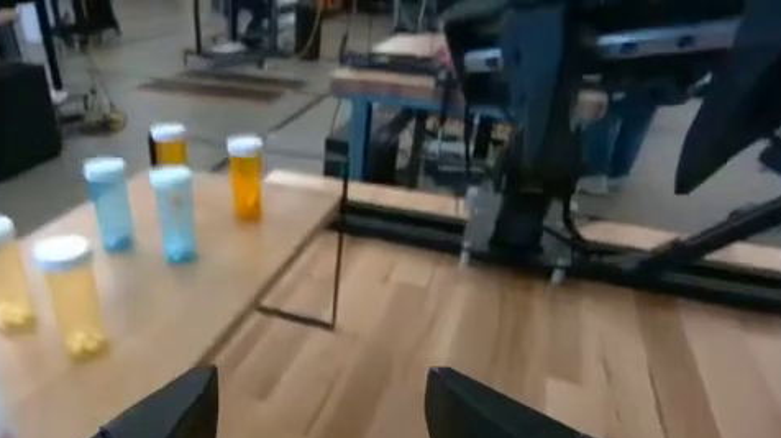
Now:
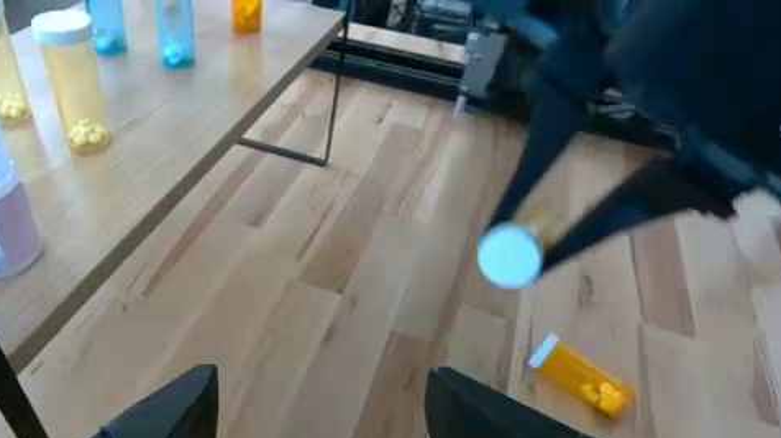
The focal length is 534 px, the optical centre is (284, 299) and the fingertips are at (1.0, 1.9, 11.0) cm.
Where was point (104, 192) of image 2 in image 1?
[95, 407]
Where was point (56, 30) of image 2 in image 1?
[55, 259]
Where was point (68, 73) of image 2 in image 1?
[66, 293]
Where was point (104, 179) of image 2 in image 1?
[98, 388]
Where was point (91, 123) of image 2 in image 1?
[89, 331]
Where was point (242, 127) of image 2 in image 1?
[241, 315]
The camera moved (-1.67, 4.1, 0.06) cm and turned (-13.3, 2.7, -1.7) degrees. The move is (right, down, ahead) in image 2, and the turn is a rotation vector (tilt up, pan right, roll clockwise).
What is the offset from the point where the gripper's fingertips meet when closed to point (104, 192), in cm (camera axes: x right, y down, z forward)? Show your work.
In image 1: (95, 407)
Lens distortion: small
Corrected for the turn = (95, 407) rotated by (13.3, -2.7, 1.7) degrees = (69, 276)
Disparity in y = 276 - 192 = 84 px
Pixels from centre = 276 - 299 = -23 px
Depth = (focal length × move down - pixels from centre × move ahead) / disparity = (534 × 4.1 - (-23) × 0.06) / 84 = (2189.4 - (-1.38)) / 84 = 2190.78 / 84 = 26.1 cm
Right of the camera = (x - centre x) × depth / focal length = (104 - 284) × 26.1 / 534 = -8.8 cm
Down from the camera = (y - centre y) × depth / focal length = (192 - 299) × 26.1 / 534 = -5.2 cm
From the fingertips = (right, down, depth) - fingertips = (-8.8, -5.2, 26.1) - (1.0, 1.9, 11.0) = (-9.8, -7.1, 15.1) cm
Would closing now pinch that exact spot? no
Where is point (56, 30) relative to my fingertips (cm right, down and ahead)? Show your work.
In image 1: (55, 259)
Lens distortion: small
Corrected for the turn = (55, 259) rotated by (13.3, -2.7, 1.7) degrees = (16, 120)
Disparity in y = 120 - 30 = 90 px
Pixels from centre = 120 - 299 = -179 px
Depth = (focal length × move down - pixels from centre × move ahead) / disparity = (534 × 4.1 - (-179) × 0.06) / 90 = (2189.4 - (-10.74)) / 90 = 2200.14 / 90 = 24.4 cm
Right of the camera ≈ -10.5 cm
Down from the camera ≈ -12.5 cm
From the fingertips = (right, down, depth) - fingertips = (-10.5, -12.5, 24.4) - (1.0, 1.9, 11.0) = (-11.5, -14.4, 13.4) cm
Would closing now pinch that exact spot? no
